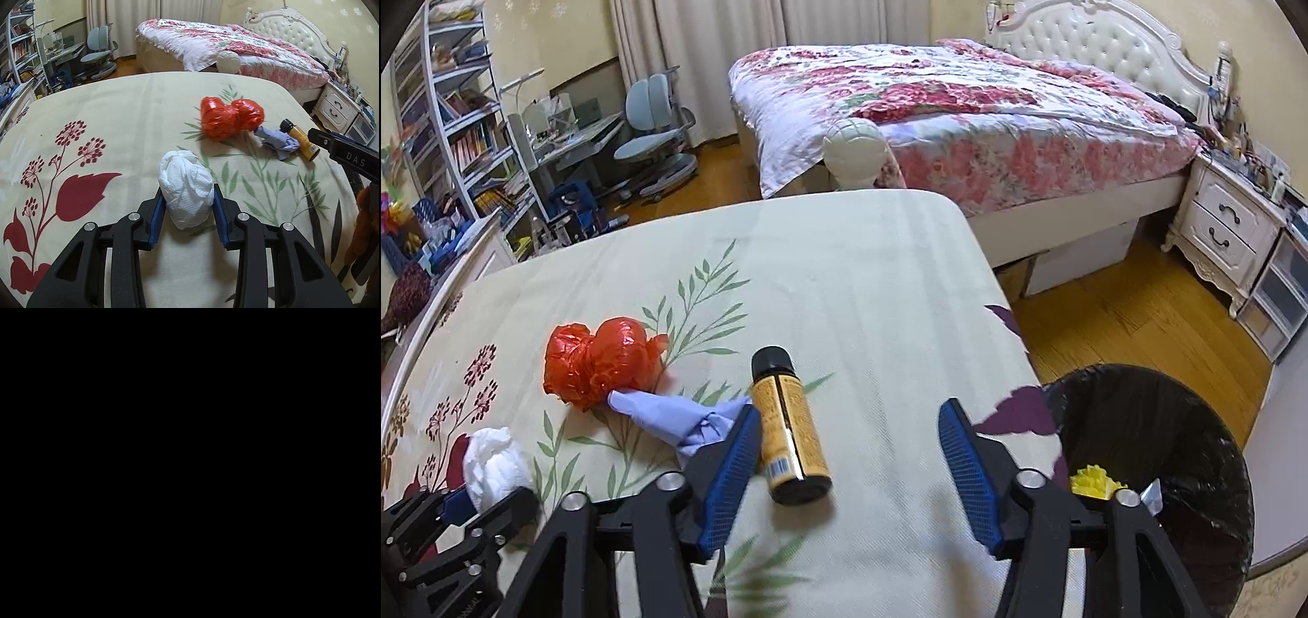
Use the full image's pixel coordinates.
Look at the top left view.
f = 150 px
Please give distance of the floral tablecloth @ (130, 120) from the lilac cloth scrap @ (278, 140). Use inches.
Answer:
7.3 inches
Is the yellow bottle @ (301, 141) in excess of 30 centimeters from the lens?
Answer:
no
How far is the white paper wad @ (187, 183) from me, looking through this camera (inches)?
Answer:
3.6 inches
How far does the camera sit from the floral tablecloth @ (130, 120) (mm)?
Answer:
187 millimeters
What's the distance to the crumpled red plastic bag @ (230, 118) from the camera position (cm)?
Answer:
14.7 centimeters
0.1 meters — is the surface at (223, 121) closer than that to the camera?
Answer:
no
